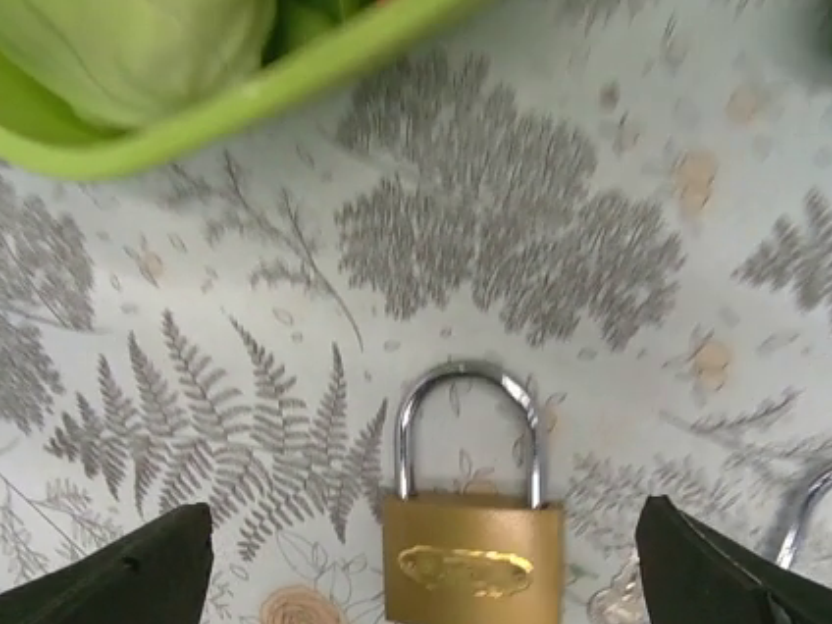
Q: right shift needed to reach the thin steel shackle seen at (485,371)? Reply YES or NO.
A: YES.
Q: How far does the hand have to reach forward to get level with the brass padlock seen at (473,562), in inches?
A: 2.3 in.
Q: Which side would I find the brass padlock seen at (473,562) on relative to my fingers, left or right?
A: Right.
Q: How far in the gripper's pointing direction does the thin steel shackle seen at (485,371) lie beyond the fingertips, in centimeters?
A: 11.0 cm.
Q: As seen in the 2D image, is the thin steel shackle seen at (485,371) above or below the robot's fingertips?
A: Above.
